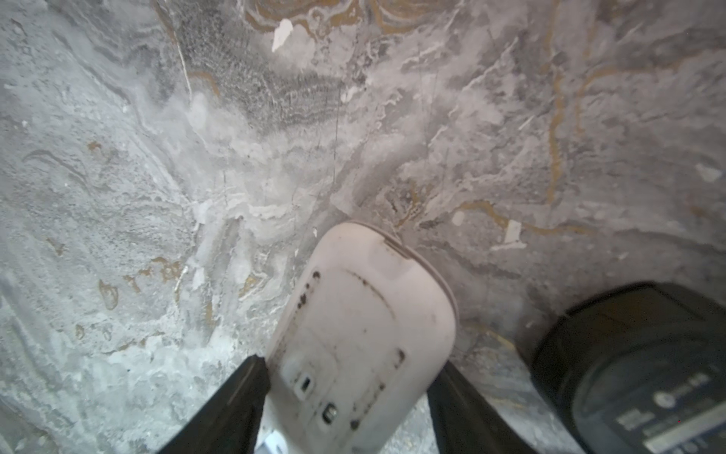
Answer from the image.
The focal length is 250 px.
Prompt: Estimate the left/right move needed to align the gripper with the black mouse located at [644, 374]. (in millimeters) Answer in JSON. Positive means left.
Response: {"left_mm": -75}

